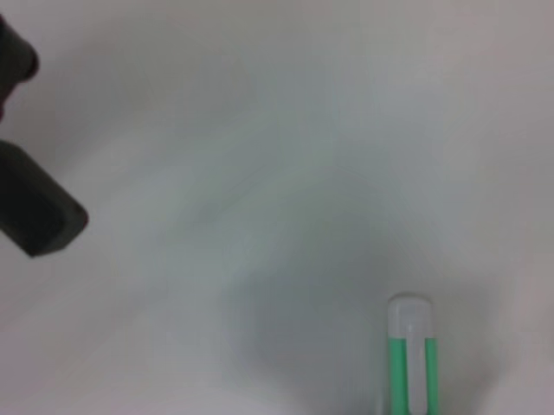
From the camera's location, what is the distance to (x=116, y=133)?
194mm

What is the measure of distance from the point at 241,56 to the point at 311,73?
27mm

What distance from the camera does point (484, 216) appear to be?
0.616ft

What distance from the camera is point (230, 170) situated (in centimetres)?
19.2

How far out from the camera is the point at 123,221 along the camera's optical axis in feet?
0.631

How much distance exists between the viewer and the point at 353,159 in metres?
0.190

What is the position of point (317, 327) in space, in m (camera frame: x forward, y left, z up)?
(0.188, -0.012, -0.043)

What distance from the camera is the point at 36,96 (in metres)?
0.196

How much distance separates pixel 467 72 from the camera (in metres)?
0.190

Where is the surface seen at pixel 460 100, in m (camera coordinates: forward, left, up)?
(0.190, -0.064, 0.039)

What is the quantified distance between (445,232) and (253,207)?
0.228 feet

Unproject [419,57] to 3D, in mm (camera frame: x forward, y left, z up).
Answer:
(191, -49, 55)

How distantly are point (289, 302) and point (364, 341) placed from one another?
0.099 ft

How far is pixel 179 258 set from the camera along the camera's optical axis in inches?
7.52

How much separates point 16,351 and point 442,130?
0.569 feet

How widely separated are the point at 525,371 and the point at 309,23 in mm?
146

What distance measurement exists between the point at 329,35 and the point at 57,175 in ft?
0.367

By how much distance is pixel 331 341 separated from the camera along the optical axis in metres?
0.187
